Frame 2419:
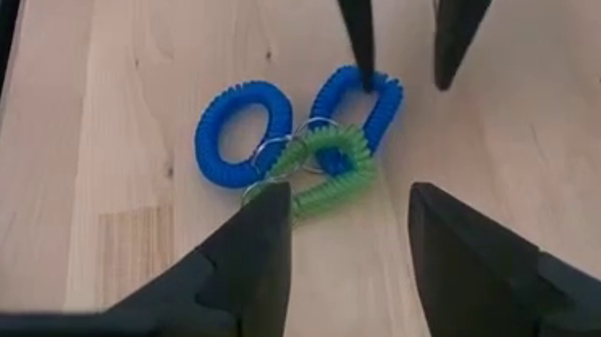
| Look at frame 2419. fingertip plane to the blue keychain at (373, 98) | 5 inches |
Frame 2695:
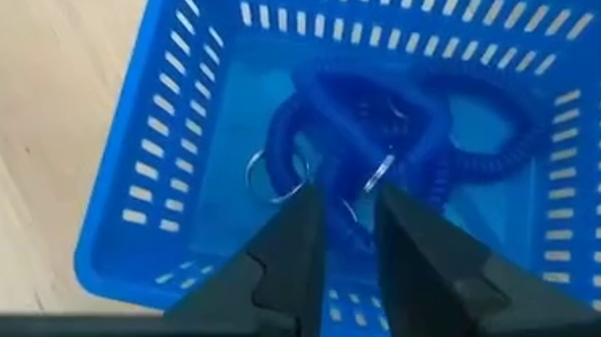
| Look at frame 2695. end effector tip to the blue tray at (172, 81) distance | 3 inches |
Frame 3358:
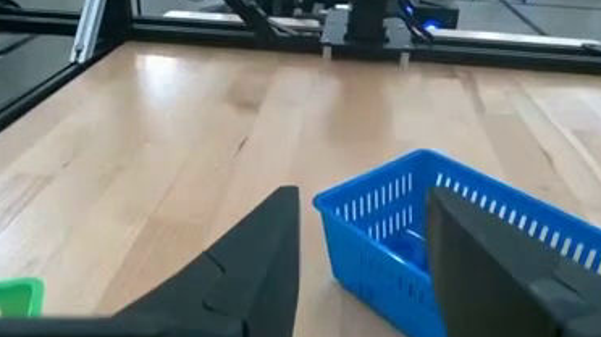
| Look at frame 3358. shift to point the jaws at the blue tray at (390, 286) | right by 1 inch / down by 5 inches |
